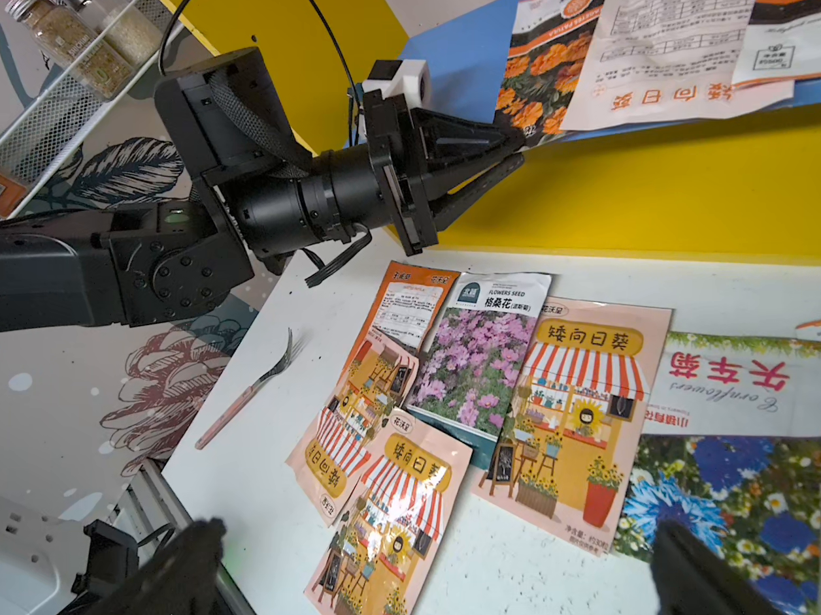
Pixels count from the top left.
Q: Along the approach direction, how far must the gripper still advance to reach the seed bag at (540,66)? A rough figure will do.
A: approx. 31 centimetres
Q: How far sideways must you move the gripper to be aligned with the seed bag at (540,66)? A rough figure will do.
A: right 8 centimetres
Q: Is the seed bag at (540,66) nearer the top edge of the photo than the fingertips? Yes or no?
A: yes
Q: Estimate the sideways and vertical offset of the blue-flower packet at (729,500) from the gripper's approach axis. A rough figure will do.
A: right 17 centimetres; down 13 centimetres
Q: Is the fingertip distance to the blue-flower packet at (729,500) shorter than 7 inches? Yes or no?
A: no
